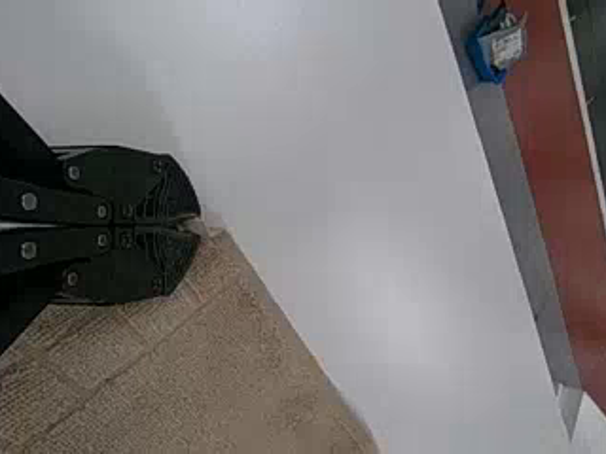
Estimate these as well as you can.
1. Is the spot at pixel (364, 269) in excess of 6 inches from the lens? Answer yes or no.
Yes
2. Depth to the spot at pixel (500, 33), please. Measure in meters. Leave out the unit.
1.632
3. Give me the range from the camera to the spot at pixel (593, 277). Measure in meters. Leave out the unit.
2.529
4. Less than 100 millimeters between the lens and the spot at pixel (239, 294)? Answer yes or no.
No
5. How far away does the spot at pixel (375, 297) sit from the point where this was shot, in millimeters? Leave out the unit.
283
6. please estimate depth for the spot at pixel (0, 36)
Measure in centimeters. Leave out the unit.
16.8
